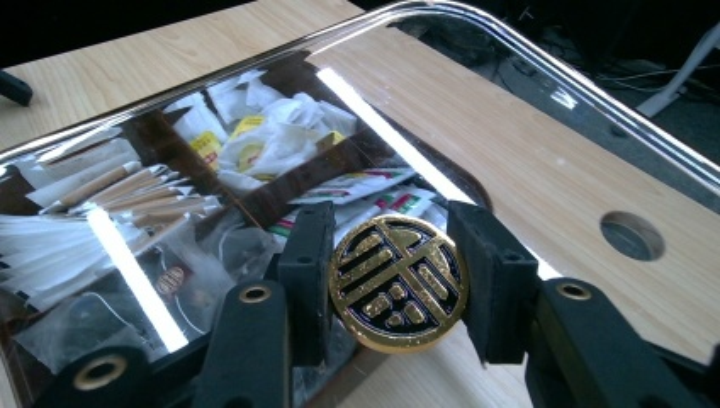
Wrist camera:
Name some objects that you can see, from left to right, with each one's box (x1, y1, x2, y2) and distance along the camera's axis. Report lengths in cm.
- clear plastic lid: [0, 2, 720, 406]; 21.8 cm
- clear plastic packet: [14, 292, 165, 374]; 18.2 cm
- black object: [34, 347, 149, 408]; 6.5 cm
- clear plastic packet: [149, 223, 234, 340]; 19.3 cm
- black object: [192, 280, 290, 408]; 6.3 cm
- clear plastic packet: [199, 209, 280, 284]; 20.9 cm
- black object: [277, 201, 335, 366]; 8.7 cm

